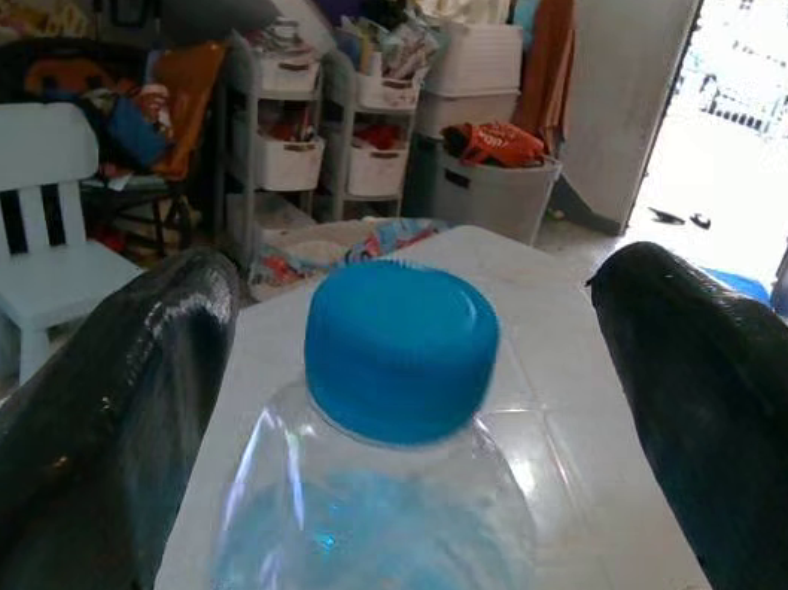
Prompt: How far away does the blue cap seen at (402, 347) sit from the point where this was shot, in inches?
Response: 3.0 inches, roughly.

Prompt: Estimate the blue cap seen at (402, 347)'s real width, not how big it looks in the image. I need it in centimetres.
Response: Somewhere near 2.6 centimetres.

